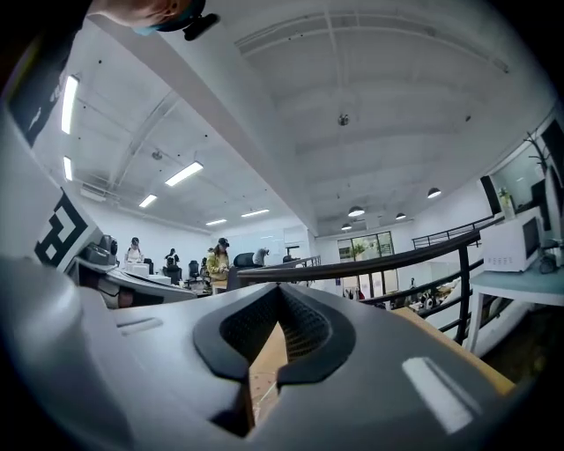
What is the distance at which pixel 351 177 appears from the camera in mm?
4258

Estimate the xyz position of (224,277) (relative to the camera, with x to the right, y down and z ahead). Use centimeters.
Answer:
(-94.2, 89.0, 199.4)

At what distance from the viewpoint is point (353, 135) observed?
2660 mm

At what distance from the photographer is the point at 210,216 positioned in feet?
21.818

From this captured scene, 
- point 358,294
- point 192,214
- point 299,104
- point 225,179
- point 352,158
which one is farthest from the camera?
point 358,294

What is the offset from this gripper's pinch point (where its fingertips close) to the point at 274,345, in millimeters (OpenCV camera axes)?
(-21, 422, 298)

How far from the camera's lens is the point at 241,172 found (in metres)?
3.831

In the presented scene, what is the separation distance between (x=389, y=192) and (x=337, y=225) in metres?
2.965

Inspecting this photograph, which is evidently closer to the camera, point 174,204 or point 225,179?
point 225,179

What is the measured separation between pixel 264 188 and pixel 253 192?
502 millimetres

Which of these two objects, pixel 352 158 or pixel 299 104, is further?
pixel 352 158

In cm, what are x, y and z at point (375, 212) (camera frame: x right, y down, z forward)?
(487.1, -52.2, 605.7)

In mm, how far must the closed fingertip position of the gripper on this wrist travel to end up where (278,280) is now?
777

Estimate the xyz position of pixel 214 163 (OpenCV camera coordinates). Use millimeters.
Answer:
(-1865, -1651, 3288)

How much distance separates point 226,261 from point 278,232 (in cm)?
389.0

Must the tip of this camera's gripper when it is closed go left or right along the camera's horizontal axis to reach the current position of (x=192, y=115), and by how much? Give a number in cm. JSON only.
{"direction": "left", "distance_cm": 170.8}

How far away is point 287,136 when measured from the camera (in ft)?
8.826

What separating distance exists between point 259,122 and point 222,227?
6272mm

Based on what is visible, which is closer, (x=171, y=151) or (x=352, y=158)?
(x=171, y=151)

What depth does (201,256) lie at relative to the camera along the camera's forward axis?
6316 mm

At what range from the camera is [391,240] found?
5562mm

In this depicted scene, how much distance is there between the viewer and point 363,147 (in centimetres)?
300.3

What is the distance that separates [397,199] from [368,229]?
221.7 centimetres

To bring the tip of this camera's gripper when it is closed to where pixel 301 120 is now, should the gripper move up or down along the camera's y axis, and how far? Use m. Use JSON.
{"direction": "up", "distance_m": 2.172}

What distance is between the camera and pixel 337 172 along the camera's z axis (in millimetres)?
4051

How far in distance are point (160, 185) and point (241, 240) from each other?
4.096 m

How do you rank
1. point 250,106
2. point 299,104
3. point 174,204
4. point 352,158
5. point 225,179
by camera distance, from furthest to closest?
point 174,204 > point 225,179 > point 352,158 > point 299,104 > point 250,106
